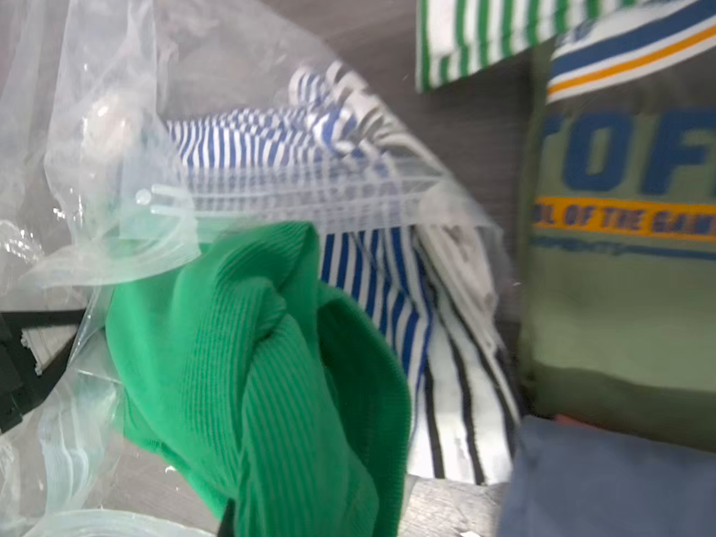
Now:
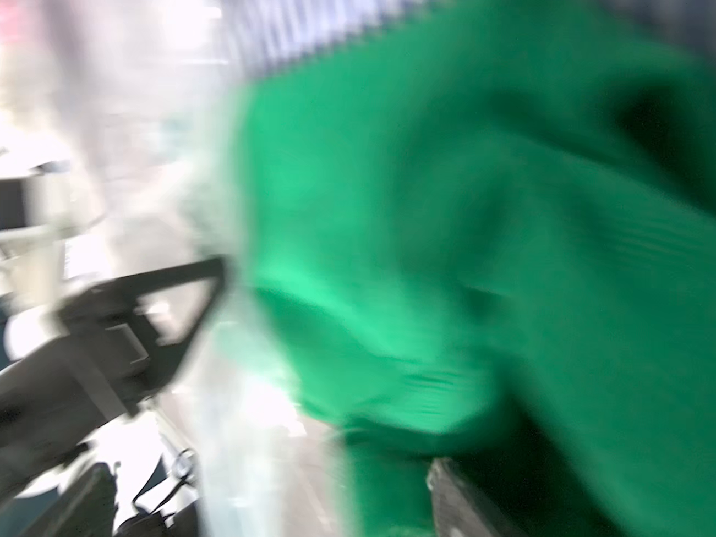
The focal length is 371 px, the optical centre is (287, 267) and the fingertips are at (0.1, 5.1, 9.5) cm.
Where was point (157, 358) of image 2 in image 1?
[29, 381]
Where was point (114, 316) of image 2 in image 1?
[1, 342]
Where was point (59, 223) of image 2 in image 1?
out of view
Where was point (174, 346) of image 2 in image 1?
[44, 373]
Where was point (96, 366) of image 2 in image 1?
out of view
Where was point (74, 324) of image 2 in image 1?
out of view
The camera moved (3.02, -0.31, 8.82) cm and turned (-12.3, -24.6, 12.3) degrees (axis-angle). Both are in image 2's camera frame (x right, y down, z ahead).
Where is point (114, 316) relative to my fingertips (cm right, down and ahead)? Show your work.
In image 1: (1, 342)
Lens distortion: small
Without the rotation = (1, 342) rotated by (12.3, 24.6, -12.3) degrees = (214, 287)
Parallax in x = 214 − 114 = 100 px
Pixels from centre = 214 − 287 = -73 px
Depth = (focal length × move right − pixels from centre × move ahead) ÷ parallax = (371 × 3.02 − (-73) × 8.82) ÷ 100 = (1120.42 − (-643.86)) ÷ 100 = 1764.28 ÷ 100 = 17.6 cm
Right of the camera = (x − centre x) × depth ÷ focal length = (114 − 287) × 17.6 ÷ 371 = -8.2 cm
Down from the camera = (y − centre y) × depth ÷ focal length = (316 − 267) × 17.6 ÷ 371 = 2.3 cm
From the fingertips = (right, down, depth) − fingertips = (-8.2, 2.3, 17.6) − (0.1, 5.1, 9.5) = (-8.3, -2.8, 8.1) cm
Would the fingertips close on that exact spot? no
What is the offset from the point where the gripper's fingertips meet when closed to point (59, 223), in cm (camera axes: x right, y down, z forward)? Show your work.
In image 1: out of view, so can't triangulate
Estimated depth ≈ 20.5 cm
Right of the camera ≈ -12.7 cm
Down from the camera ≈ -2.3 cm
From the fingertips = (right, down, depth) − fingertips = (-12.7, -2.3, 20.5) − (0.1, 5.1, 9.5) = (-12.8, -7.4, 11.0) cm
Would the fingertips close on that exact spot? no
